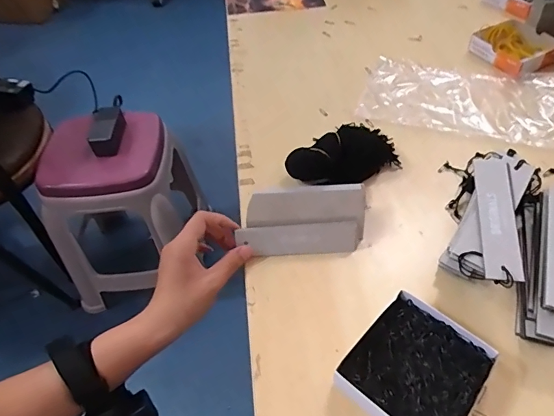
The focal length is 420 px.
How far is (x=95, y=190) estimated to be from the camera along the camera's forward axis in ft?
3.286

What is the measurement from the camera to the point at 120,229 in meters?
1.494

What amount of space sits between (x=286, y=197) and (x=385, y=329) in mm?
177

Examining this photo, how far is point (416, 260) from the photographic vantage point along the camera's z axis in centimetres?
43.2

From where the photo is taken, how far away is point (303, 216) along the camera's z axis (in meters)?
0.439

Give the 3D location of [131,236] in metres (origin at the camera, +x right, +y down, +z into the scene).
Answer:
(-0.519, 0.105, 1.522)

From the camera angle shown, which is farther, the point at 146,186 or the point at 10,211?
the point at 10,211

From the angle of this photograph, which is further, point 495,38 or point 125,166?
point 125,166

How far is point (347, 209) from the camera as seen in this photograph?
17.22 inches

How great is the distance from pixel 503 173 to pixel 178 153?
0.993 meters

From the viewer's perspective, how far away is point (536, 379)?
0.341 metres

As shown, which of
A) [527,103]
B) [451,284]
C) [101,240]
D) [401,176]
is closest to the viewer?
[451,284]

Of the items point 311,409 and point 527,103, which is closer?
point 311,409

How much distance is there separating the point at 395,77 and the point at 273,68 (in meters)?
0.195

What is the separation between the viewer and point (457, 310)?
390 millimetres

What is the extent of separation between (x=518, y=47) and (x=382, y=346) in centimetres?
60.0

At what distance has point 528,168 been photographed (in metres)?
0.397

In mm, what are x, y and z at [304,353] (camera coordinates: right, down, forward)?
(25, 133, 377)

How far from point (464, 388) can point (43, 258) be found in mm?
1577

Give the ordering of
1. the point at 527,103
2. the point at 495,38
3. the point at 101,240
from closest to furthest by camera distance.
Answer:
1. the point at 527,103
2. the point at 495,38
3. the point at 101,240

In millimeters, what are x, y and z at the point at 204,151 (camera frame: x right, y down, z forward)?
(-308, -238, 1806)

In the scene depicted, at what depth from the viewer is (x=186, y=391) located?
103.4cm

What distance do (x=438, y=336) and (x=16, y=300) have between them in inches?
54.12
